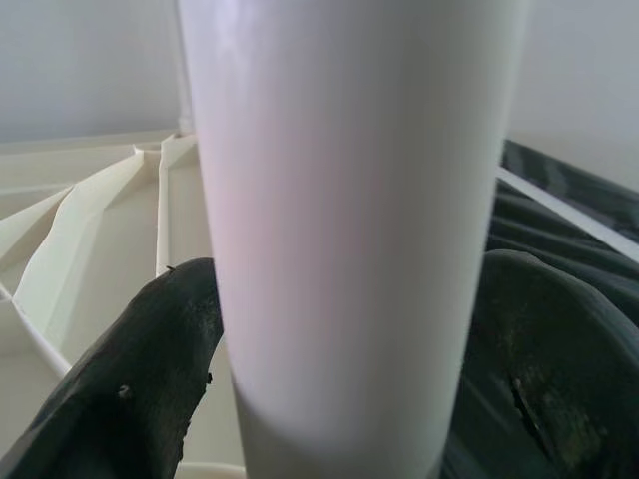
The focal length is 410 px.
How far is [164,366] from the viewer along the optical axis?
0.06 metres

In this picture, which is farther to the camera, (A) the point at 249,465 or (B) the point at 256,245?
(A) the point at 249,465

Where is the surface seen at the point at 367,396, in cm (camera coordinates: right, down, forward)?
(0.7, 2.3, 5.8)

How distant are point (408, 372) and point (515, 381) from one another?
0.03 meters

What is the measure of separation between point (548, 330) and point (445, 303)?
0.072 feet

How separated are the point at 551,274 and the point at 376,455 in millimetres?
44

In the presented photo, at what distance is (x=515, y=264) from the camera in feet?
0.26

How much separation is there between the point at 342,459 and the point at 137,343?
0.120ft

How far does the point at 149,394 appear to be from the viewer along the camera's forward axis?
6.0 cm

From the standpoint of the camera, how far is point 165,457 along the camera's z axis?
61 millimetres

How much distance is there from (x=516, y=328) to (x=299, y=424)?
0.143 ft

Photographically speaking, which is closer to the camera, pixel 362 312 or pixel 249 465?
pixel 362 312

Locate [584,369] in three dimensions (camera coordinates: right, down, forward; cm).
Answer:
(4.1, 2.1, 6.2)

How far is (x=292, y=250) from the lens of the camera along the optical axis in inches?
2.05

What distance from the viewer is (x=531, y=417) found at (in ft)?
0.22

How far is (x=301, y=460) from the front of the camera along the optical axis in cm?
6.3

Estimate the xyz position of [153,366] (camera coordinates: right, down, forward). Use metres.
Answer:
(-0.026, 0.020, 0.062)

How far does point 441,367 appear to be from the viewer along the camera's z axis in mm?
66

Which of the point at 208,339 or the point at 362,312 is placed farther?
the point at 208,339

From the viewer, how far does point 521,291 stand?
0.07 m

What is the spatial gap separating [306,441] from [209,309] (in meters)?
0.03
